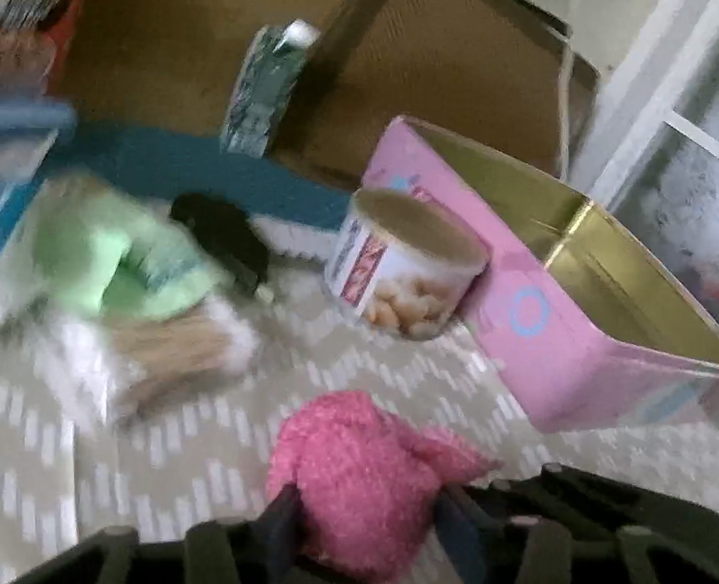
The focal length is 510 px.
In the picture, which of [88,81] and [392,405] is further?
[88,81]

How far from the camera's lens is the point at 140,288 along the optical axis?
189 millimetres

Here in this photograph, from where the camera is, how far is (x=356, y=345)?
0.27 metres

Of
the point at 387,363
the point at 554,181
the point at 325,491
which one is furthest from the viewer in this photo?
the point at 554,181

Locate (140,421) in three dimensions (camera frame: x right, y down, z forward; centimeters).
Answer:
(-8.1, 4.5, 17.2)

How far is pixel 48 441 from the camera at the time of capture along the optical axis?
0.15 m

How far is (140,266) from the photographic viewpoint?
19.6 centimetres

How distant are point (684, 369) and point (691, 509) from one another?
0.17 m

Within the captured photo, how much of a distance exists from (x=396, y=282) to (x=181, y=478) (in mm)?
151

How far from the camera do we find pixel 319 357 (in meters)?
0.24

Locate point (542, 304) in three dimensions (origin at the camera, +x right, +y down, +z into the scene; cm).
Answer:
(9.9, 0.5, 26.7)

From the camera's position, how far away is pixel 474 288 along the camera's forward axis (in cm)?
31.4

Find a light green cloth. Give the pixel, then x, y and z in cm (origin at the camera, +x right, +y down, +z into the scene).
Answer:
(120, 258), at (-9.3, -1.6, 18.5)

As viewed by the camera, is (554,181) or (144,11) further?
(554,181)

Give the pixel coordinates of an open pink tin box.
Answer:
(572, 292)

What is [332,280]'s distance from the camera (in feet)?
0.96

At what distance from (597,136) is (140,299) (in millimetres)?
675

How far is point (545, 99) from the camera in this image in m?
0.57

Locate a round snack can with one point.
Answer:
(408, 264)

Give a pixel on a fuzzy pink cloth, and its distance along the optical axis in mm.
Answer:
[360,477], 126 mm

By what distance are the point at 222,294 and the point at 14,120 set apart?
0.725 feet
